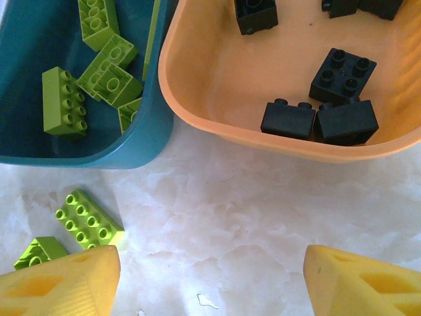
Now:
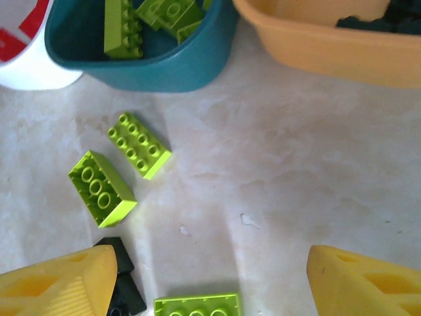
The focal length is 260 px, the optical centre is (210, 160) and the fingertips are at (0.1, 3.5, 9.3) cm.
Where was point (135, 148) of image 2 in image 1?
[85, 230]
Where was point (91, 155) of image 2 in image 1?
[38, 242]
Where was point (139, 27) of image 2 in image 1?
[81, 97]
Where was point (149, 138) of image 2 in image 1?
[99, 219]
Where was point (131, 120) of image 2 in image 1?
[80, 199]
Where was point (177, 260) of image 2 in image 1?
out of view
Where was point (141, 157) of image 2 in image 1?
[92, 241]
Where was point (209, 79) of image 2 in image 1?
[155, 153]
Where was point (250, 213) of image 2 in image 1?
[206, 293]
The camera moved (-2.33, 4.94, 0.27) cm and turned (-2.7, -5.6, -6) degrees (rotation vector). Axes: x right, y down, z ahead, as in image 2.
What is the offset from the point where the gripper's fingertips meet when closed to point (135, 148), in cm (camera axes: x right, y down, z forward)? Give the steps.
Match in image 1: (85, 230)
Lens distortion: small
Without the rotation = (85, 230) rotated by (2.7, 5.6, 6) degrees = (110, 203)
Parallax in y = 203 − 148 = 55 px
Pixels from centre = 203 − 160 = 43 px
Depth = (focal length × move down − pixels from centre × move ahead) ÷ parallax = (260 × 4.94 − 43 × 0.27) ÷ 55 = (1284.4 − 11.61) ÷ 55 = 1272.79 ÷ 55 = 23.1 cm
Right of the camera = (x − centre x) × depth ÷ focal length = (135 − 210) × 23.1 ÷ 260 = -6.7 cm
Down from the camera = (y − centre y) × depth ÷ focal length = (148 − 160) × 23.1 ÷ 260 = -1.1 cm
Offset = (right, down, depth) − fingertips = (-6.7, -1.1, 23.1) − (0.1, 3.5, 9.3) = (-6.8, -4.6, 13.8) cm
Between the fingers? no
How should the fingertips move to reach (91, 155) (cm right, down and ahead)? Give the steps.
Match in image 1: (38, 242)
Lens distortion: small
Without the rotation = (38, 242) rotated by (2.7, 5.6, 6) degrees = (68, 209)
Parallax in y = 209 − 155 = 54 px
Pixels from centre = 209 − 160 = 49 px
Depth = (focal length × move down − pixels from centre × move ahead) ÷ parallax = (260 × 4.94 − 49 × 0.27) ÷ 54 = (1284.4 − 13.23) ÷ 54 = 1271.17 ÷ 54 = 23.5 cm
Right of the camera = (x − centre x) × depth ÷ focal length = (91 − 210) × 23.5 ÷ 260 = -10.8 cm
Down from the camera = (y − centre y) × depth ÷ focal length = (155 − 160) × 23.5 ÷ 260 = -0.5 cm
Offset = (right, down, depth) − fingertips = (-10.8, -0.5, 23.5) − (0.1, 3.5, 9.3) = (-10.9, -4.0, 14.2) cm
Between the fingers? no
